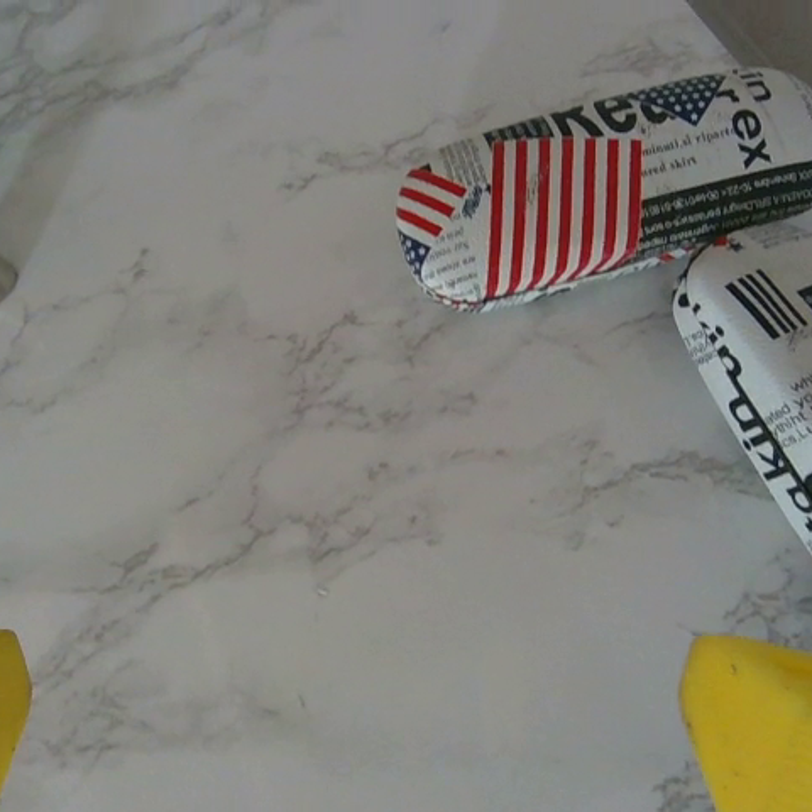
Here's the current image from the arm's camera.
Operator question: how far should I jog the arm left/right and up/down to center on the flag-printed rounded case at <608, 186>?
8.8 cm to the right; 4.7 cm up
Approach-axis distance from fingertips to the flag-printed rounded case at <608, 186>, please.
about 17.4 cm
